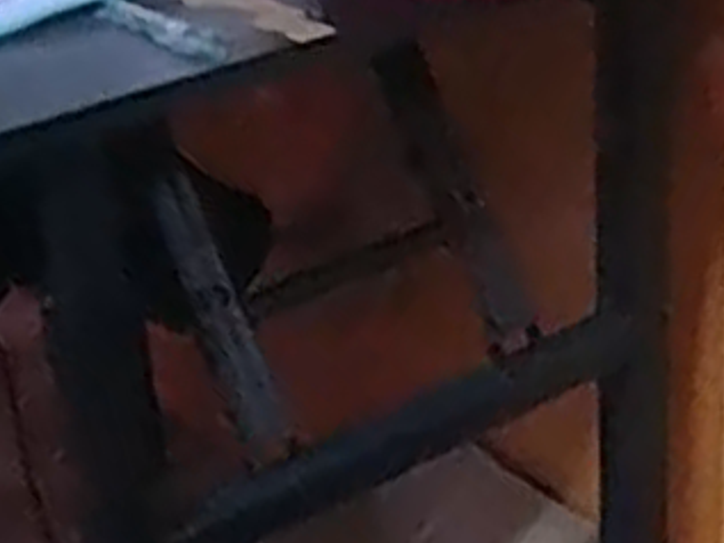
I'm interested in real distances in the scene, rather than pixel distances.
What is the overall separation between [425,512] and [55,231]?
0.559m

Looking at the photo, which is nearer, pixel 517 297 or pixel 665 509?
pixel 517 297

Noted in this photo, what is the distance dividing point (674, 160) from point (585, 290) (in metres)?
0.096

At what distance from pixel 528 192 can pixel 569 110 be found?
58mm

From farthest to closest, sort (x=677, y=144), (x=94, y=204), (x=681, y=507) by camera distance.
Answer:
1. (x=681, y=507)
2. (x=677, y=144)
3. (x=94, y=204)

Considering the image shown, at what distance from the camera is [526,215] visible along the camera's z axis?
0.906 m

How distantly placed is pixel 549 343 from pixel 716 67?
0.605 ft

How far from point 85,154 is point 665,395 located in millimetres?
454

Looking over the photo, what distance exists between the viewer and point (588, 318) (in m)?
0.909

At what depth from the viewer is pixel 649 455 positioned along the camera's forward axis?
0.974 m

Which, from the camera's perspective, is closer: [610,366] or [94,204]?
[94,204]

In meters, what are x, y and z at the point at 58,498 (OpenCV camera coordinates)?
(-0.210, 0.157, 1.037)

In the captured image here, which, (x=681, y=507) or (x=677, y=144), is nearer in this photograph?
(x=677, y=144)

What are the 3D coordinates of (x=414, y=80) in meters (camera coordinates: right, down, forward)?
(0.031, -0.111, 0.872)

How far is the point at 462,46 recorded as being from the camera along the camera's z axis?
0.858 meters

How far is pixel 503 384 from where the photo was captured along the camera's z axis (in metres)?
0.870

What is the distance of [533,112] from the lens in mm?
874

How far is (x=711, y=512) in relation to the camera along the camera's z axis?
1.013 meters

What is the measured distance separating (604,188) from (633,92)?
0.064m

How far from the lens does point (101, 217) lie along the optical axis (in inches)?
29.12

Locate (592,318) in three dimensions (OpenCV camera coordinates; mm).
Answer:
(137, 27, 908)

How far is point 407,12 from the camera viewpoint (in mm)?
849

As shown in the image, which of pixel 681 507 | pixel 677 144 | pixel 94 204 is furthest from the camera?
pixel 681 507
